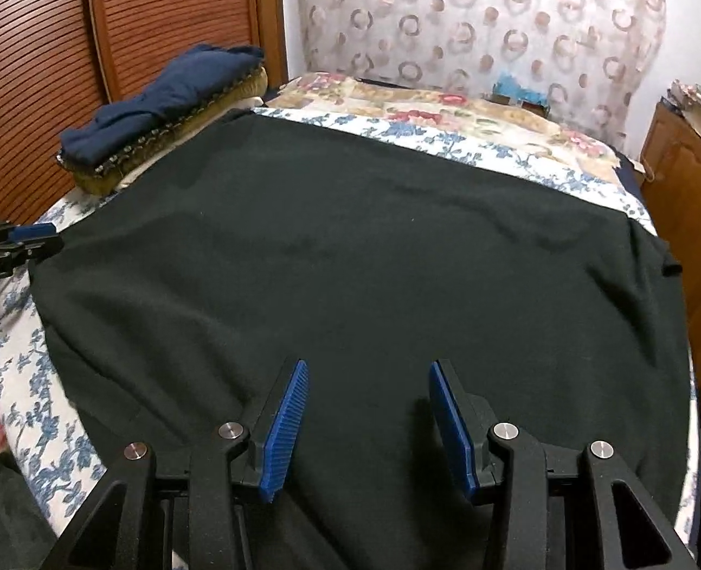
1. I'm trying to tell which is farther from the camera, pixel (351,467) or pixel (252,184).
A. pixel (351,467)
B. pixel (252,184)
B. pixel (252,184)
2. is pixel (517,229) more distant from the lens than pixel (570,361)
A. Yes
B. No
A. Yes
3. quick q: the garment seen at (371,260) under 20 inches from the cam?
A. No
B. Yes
B. Yes
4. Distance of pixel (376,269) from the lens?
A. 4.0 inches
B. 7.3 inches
B. 7.3 inches
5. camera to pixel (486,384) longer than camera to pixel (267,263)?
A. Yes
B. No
B. No
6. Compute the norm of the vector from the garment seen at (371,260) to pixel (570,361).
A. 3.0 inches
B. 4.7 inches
B. 4.7 inches
